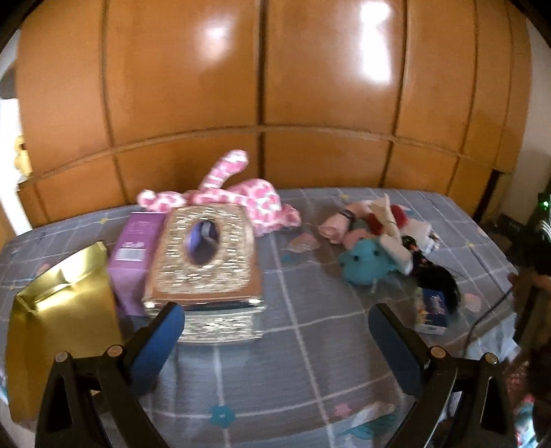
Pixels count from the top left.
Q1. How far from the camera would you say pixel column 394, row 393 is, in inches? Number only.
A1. 6.9

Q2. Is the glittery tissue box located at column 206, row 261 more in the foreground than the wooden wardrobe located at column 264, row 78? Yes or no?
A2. Yes

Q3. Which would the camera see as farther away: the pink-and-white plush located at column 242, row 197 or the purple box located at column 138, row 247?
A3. pink-and-white plush

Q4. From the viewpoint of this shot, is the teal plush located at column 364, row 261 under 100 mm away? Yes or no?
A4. No

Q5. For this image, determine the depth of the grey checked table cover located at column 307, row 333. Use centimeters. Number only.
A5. 25.6

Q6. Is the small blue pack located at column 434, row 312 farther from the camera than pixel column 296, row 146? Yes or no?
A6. No

